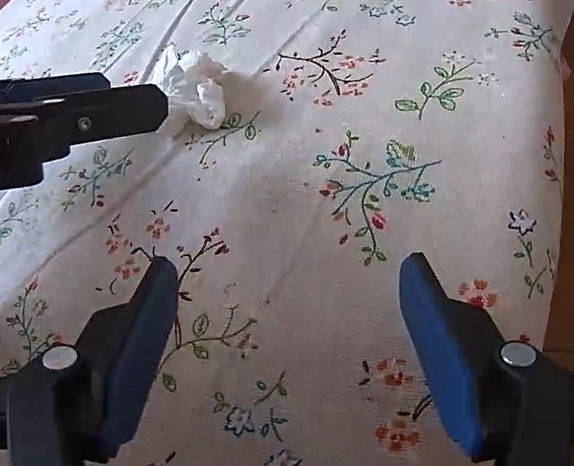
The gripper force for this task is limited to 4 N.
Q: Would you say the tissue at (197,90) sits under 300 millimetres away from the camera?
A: yes
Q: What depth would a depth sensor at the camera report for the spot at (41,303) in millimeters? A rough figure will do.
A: about 172 millimetres
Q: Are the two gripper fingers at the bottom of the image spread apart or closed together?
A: Spread apart
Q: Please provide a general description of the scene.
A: A pale cloth patterned with red, blue and green floral sprigs covers the surface in view. A crumpled white item rests on it toward the upper left. Dark gripper fingers extend into the frame from the bottom, and another dark gripper part enters from the left.
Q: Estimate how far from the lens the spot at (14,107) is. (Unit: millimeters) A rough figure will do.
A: about 125 millimetres
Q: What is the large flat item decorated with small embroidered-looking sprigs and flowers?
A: A floral tablecloth
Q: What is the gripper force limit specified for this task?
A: The gripper force limit is 4 N.
